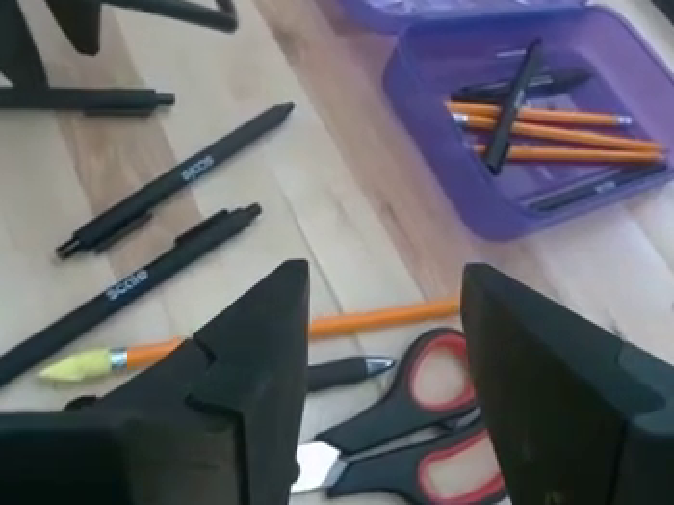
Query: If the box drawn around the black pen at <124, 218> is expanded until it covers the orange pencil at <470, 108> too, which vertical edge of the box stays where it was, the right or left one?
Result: left
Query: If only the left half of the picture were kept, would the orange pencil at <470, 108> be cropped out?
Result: yes
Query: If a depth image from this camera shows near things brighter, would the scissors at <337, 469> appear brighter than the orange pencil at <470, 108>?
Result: yes
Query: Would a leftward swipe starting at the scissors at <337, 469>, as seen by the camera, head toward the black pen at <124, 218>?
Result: yes
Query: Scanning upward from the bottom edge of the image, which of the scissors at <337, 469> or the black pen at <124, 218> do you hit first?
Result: the scissors
